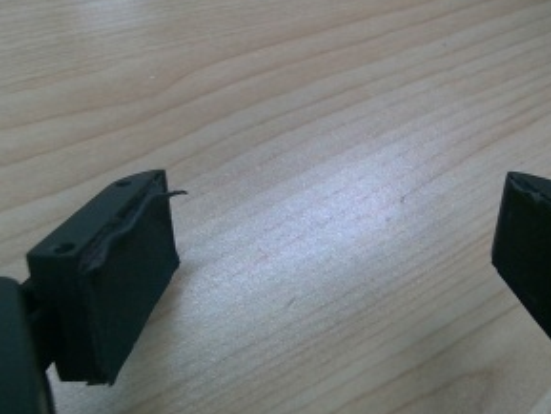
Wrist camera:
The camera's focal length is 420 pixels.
i need the depth for the wooden table at (306, 86) Roughly 5.9 in from the viewpoint.
i need the depth for the spot at (298, 39) Roughly 6.4 in from the viewpoint.
i need the depth for the spot at (408, 138) Roughly 5.7 in from the viewpoint.
i need the depth for the spot at (548, 182) Roughly 3.3 in from the viewpoint.
i need the depth for the spot at (494, 113) Roughly 6.2 in from the viewpoint.
i need the depth for the spot at (130, 134) Roughly 5.2 in from the viewpoint.
If I'm looking through this camera, how far away is the spot at (178, 81)? It's about 5.7 in away.
The spot at (107, 212) is how far from the camera? It's about 3.0 in away.
